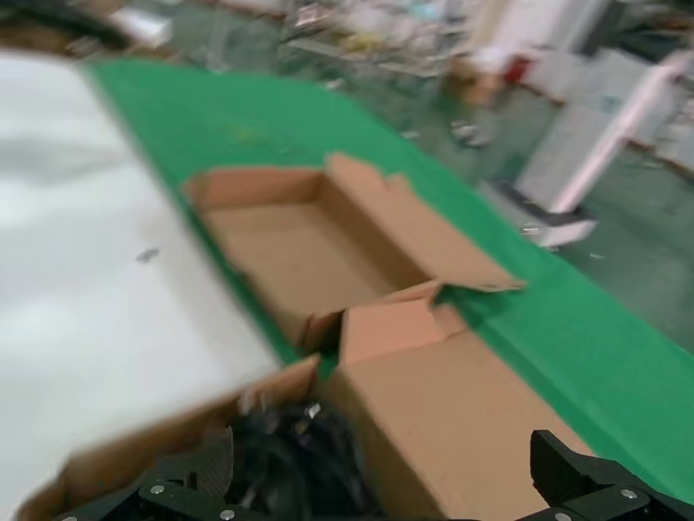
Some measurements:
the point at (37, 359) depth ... 31.7 centimetres
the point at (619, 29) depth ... 209.2 centimetres
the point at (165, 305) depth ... 39.7 centimetres
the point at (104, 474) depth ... 23.7 centimetres
